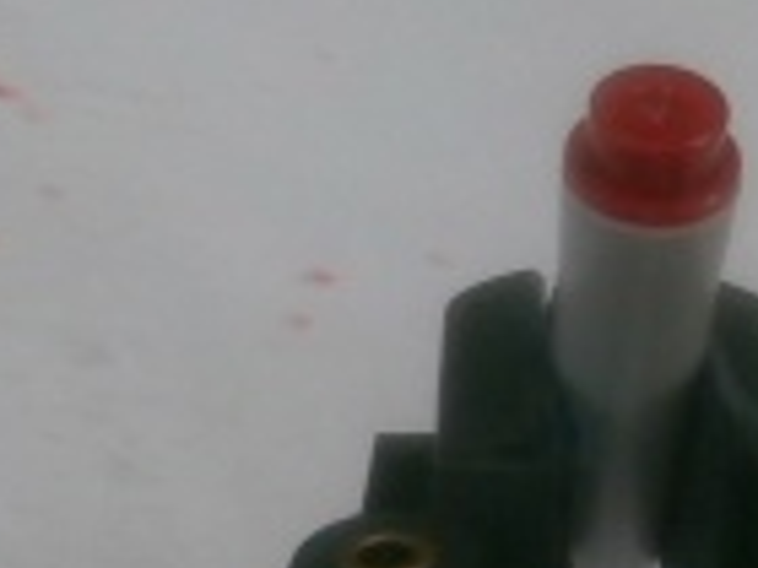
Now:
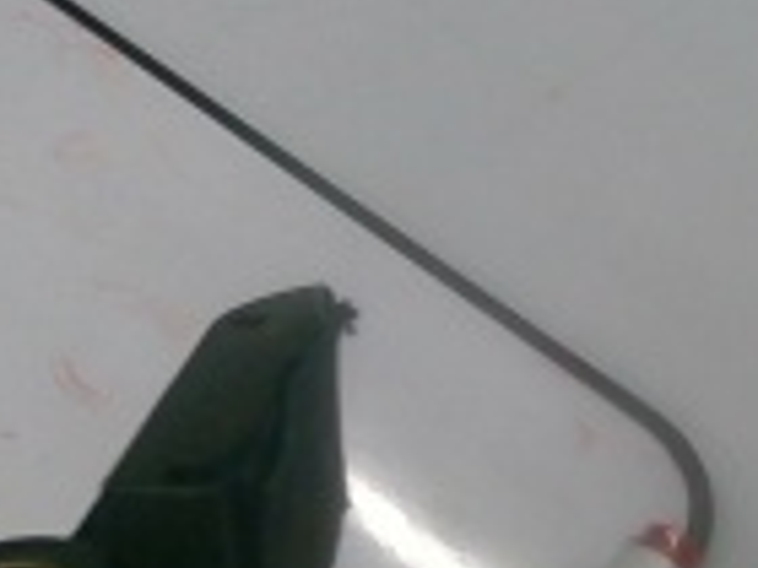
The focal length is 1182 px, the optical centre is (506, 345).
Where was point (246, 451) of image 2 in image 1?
on the gripper
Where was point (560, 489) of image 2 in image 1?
out of view
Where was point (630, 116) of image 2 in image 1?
out of view
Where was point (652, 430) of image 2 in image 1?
out of view
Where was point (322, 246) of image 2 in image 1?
out of view
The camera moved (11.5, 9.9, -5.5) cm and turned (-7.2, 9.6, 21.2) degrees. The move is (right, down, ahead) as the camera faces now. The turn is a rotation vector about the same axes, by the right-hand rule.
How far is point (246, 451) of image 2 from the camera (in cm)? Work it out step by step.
Match in image 1: it moves with the camera, so can't triangulate
Estimated depth ≈ 7.7 cm
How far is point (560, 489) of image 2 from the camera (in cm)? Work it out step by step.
Match in image 1: out of view, so can't triangulate
Estimated depth ≈ 17.2 cm
